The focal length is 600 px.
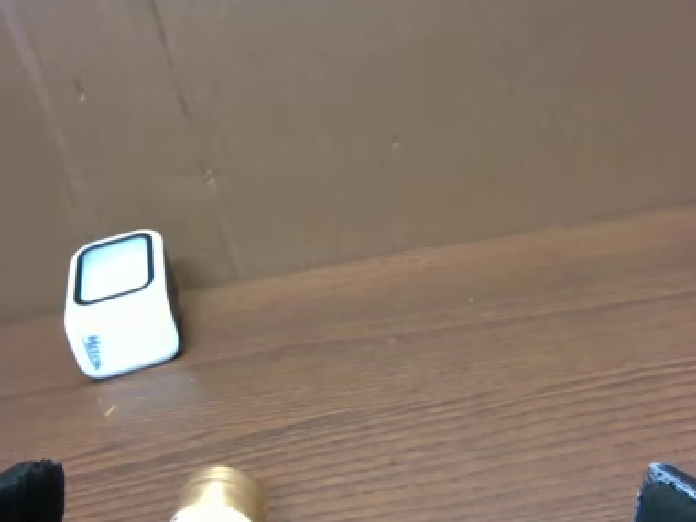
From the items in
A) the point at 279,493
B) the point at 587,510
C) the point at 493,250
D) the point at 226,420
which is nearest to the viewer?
the point at 587,510

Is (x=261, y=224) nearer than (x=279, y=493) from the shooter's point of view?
No

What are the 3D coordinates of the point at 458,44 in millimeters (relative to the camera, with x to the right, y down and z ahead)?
(105, -204, 566)

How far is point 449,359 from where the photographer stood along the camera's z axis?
0.448 meters

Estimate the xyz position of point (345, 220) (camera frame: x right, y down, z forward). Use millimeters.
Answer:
(-3, -43, 640)

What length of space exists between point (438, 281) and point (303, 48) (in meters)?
0.257

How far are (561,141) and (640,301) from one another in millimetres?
200

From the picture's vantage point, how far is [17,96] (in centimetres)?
59.9

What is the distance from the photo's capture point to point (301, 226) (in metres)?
0.644

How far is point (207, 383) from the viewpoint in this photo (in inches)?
19.12

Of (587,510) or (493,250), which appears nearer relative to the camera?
(587,510)

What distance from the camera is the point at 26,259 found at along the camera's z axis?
0.673 meters

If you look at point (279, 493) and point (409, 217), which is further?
point (409, 217)

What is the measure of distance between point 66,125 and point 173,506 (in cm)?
42.1

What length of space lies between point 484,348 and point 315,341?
0.145m

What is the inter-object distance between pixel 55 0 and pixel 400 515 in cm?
54.6

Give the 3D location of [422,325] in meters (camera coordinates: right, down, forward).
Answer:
(0.063, 0.054, 0.501)

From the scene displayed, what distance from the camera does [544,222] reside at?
633 mm

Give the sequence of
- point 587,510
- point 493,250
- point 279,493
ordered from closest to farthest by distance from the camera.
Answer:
point 587,510, point 279,493, point 493,250

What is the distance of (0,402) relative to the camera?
52.5 cm

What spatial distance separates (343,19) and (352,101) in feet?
0.248

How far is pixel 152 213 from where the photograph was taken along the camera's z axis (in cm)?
64.5

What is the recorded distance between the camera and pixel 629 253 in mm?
544
